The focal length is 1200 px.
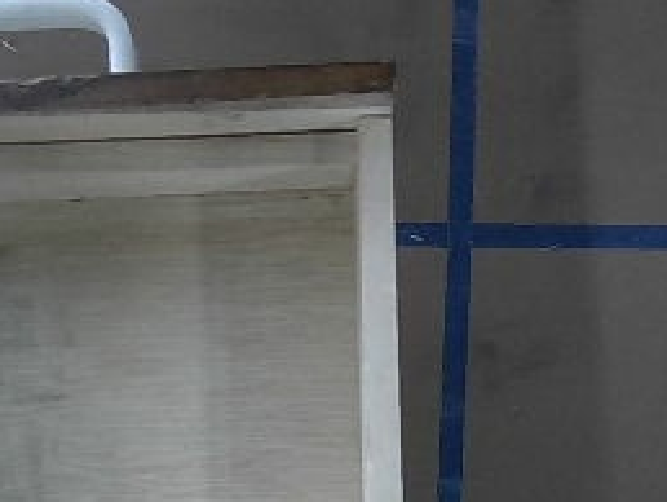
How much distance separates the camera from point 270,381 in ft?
1.247

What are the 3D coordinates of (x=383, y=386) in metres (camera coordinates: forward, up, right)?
(0.346, -0.039, 0.015)

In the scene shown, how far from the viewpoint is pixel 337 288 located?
38.3 centimetres

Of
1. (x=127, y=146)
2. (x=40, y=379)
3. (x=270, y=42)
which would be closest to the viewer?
(x=127, y=146)

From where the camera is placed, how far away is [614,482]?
493 millimetres

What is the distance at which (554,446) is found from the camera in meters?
0.492

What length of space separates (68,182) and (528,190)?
19.9 centimetres

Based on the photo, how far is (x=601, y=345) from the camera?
49.2cm

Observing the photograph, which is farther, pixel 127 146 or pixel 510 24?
pixel 510 24

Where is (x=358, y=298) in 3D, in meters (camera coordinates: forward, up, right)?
(0.375, -0.015, 0.008)

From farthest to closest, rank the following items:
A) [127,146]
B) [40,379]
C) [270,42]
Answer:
[270,42]
[40,379]
[127,146]

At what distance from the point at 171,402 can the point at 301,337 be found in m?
0.046

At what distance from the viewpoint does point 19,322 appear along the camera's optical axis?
0.383 metres

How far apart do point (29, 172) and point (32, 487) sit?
0.330 ft

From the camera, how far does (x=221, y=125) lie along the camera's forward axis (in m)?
0.345

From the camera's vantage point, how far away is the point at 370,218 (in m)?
0.348

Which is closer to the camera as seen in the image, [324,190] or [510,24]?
[324,190]

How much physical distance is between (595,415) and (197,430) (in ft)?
0.620

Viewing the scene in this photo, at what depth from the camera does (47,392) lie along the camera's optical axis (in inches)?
14.95

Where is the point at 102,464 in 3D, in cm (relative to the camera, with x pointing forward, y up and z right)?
(37.6, -6.8, -7.4)

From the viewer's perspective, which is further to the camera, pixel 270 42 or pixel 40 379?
pixel 270 42

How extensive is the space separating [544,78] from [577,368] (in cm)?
11.6

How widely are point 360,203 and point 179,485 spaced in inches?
4.25
